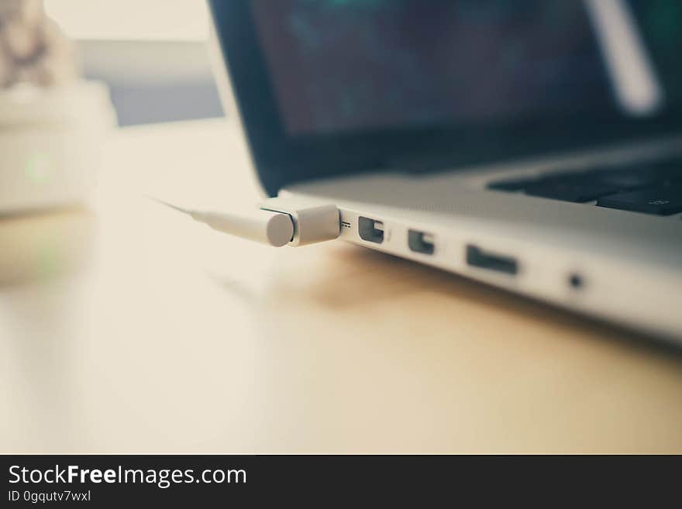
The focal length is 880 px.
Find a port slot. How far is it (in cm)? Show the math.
Pixel: (490, 260)
Edges: (466, 253), (518, 269)
Apparent size = sqrt((518 - 466)^2 + (269 - 253)^2) = 54 px
True size ≈ 1.2 cm
Distance = focal length * true size / apparent size = 880 * 1.2 / 54 = 19.6 cm
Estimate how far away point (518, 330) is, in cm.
19.9
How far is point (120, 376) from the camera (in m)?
0.187
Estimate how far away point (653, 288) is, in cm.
16.8
